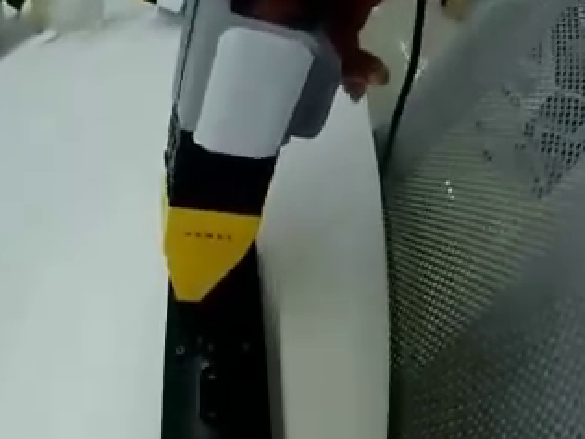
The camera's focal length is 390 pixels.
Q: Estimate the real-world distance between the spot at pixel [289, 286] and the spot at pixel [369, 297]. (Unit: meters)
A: 0.035 m.
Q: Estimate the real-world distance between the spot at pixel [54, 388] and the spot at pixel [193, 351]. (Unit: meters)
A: 0.061 m.
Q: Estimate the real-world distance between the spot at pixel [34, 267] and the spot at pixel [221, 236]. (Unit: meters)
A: 0.115 m.
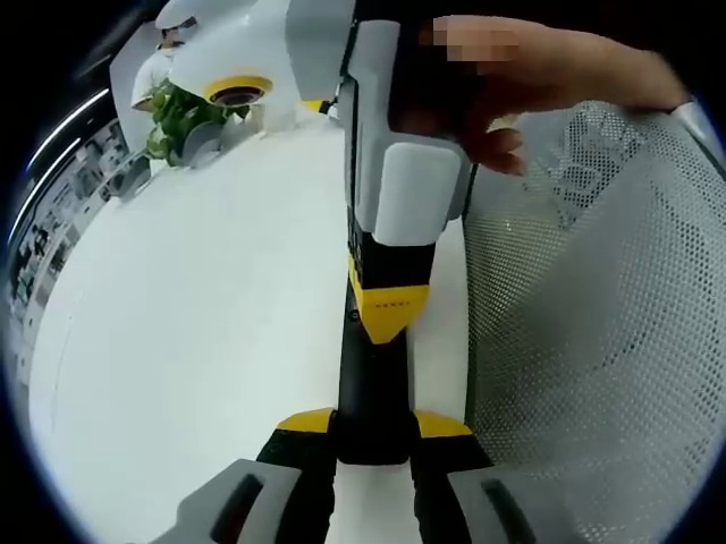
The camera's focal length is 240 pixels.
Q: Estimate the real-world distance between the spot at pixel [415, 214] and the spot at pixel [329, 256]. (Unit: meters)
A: 0.130 m.
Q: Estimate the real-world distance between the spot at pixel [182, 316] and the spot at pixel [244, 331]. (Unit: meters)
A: 0.072 m.
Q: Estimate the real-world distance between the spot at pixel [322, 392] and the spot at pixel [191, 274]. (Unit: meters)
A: 0.170 m.
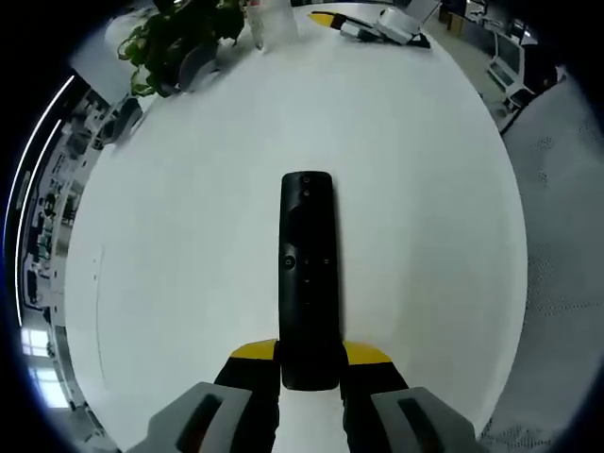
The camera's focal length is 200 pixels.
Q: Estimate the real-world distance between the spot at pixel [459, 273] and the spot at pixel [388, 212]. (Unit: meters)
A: 0.072 m.
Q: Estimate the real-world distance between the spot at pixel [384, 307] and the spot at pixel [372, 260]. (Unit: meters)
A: 0.033 m.
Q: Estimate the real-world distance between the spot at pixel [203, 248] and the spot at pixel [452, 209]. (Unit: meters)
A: 0.210 m.
